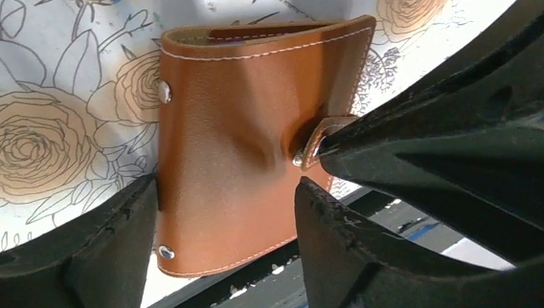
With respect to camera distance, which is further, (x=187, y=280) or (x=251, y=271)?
(x=251, y=271)

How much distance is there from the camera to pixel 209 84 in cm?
11.5

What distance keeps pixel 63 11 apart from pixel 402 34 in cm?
12.8

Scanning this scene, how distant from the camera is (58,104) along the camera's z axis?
11.0 centimetres

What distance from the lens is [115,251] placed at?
0.302 ft

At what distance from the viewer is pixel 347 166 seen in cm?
15.2

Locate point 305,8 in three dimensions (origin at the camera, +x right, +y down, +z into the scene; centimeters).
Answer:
(1.1, -4.8, 13.5)

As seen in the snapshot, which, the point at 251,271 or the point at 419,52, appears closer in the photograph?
the point at 419,52

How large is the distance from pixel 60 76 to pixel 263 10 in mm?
64

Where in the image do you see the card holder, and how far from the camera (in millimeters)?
(242, 146), 137 millimeters

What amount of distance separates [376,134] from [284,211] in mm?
56

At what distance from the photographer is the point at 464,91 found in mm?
106

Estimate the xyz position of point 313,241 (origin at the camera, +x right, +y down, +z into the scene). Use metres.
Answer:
(0.011, 0.024, 0.115)

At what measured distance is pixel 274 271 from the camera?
24.1 cm

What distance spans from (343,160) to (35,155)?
3.98 inches

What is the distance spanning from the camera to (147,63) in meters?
0.117

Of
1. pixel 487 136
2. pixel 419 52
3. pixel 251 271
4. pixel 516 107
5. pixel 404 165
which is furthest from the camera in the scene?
pixel 251 271

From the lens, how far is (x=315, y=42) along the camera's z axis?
12.7cm
